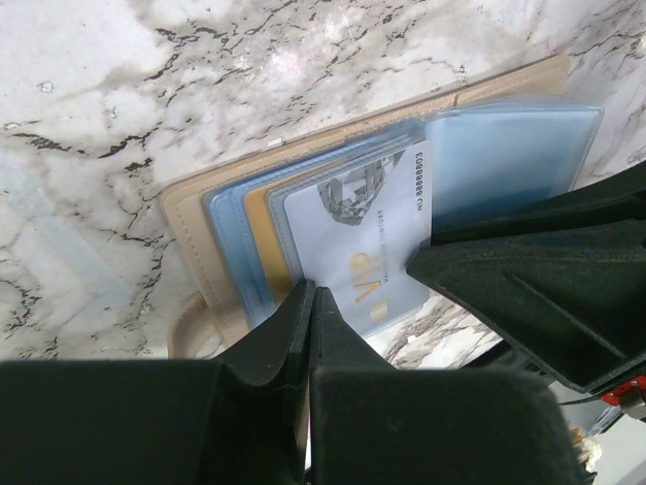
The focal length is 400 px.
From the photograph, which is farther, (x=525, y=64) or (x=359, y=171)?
(x=525, y=64)

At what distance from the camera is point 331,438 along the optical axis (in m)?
0.029

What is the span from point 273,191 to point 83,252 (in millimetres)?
56

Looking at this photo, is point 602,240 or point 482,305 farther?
point 482,305

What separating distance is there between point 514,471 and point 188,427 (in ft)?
0.081

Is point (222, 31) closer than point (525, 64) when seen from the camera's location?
Yes

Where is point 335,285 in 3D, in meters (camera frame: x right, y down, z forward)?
(0.005, 0.016, 0.156)

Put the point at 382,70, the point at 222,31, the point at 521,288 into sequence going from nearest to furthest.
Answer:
the point at 222,31 → the point at 382,70 → the point at 521,288

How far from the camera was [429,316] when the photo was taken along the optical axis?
0.729 feet

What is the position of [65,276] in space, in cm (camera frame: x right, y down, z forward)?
(-7.3, 1.0, 11.4)

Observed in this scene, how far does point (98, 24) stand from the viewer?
87mm

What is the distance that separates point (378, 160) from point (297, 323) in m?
0.060

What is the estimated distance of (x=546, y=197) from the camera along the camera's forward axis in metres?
0.176

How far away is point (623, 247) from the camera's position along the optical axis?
0.400 feet

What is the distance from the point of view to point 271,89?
0.112 metres

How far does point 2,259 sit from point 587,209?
0.601ft

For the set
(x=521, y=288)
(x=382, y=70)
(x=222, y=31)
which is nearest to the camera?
(x=222, y=31)

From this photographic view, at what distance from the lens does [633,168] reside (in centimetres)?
14.6

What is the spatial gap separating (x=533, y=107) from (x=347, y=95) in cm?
7.4

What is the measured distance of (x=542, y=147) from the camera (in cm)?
15.7

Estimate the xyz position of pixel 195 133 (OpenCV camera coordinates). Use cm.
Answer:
(-3.4, -2.9, 10.9)

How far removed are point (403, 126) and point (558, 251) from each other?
0.220ft

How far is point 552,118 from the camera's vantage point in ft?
0.492
